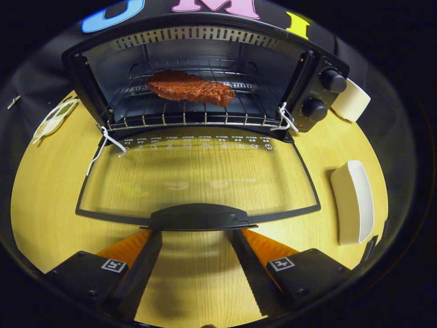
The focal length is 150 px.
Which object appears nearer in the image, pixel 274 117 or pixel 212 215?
pixel 212 215

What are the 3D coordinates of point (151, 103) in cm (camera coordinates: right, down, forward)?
(-10.3, -11.4, 20.4)

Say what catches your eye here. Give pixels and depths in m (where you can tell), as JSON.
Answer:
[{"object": "brown steak", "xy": [190, 87], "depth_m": 0.137}, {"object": "black toaster oven", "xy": [316, 92]}, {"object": "wire rack", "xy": [192, 119]}, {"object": "white rectangular dish", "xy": [351, 200]}]

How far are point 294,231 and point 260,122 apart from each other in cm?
15.8

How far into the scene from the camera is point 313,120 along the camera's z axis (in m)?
0.173

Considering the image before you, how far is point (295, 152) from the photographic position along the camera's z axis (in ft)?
0.682

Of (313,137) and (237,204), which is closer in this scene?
(237,204)

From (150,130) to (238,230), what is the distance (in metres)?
0.180

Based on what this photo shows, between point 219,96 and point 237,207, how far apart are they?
0.133 meters

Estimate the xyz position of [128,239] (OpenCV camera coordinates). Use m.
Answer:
(-0.075, 0.075, 0.097)

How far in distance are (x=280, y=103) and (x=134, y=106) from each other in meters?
0.219

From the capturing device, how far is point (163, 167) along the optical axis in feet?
0.565

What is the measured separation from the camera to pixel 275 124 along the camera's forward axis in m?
0.180

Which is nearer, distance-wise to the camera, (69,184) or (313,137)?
(69,184)

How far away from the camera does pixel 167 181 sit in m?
0.163

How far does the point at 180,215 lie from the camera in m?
0.111

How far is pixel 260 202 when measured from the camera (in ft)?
0.534

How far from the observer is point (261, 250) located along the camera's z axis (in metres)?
0.092
